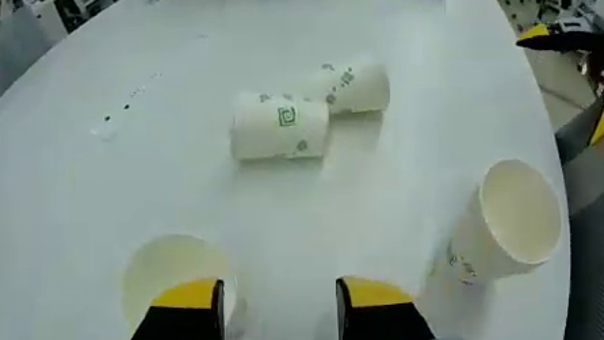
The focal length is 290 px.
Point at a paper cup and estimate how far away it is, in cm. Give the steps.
Position in the image: (272, 126)
Edge pixels: (232, 126), (328, 126)
Span in the image = 328 - 232 = 96 px
Physical span: about 8.2 cm
Depth = focal length * physical span / span in the image = 290 * 8.2 / 96 = 24.8 cm
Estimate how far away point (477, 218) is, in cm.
12.8
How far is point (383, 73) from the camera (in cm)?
26.9
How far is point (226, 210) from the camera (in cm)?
25.8
